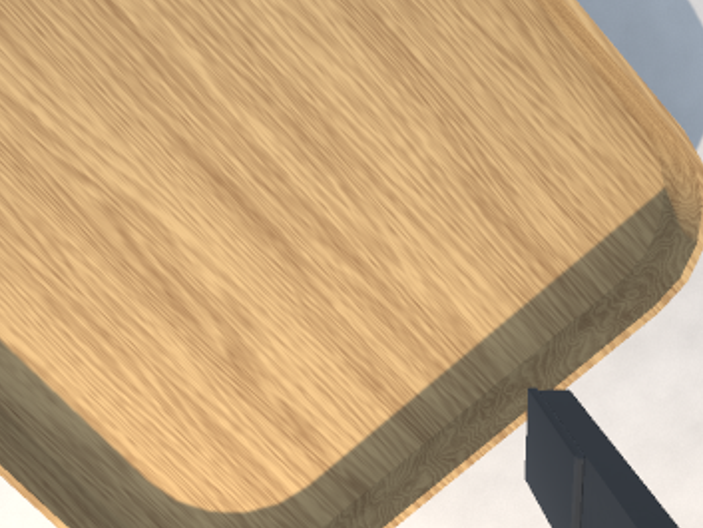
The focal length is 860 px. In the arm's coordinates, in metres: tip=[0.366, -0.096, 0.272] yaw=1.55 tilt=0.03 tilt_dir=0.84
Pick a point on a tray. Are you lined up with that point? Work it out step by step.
Tray: pixel (220, 156)
Going straight down, the gripper lands at: (238, 183)
Gap right in the picture ≈ -0.008 m
Gap up in the picture ≈ 0.012 m
Picture right, in the arm's axes = (cos(yaw), sin(yaw)) = (cos(1.55), sin(1.55)) = (0.021, 1.000)
Picture up, in the arm's axes = (-sin(yaw), cos(yaw)) = (-1.000, 0.021)
Move = gap right × picture right + gap up × picture up = -0.008 × (0.021, 1.000) + 0.012 × (-1.000, 0.021) = (-0.012, -0.008) m
New position = tip + move = (0.366, -0.096) + (-0.012, -0.008) = (0.354, -0.104) m
Length of the move = √((-0.012)² + (-0.008)²) = 0.014 m
Lined up (within 0.02 m)? 0.014 < 0.02, so yes
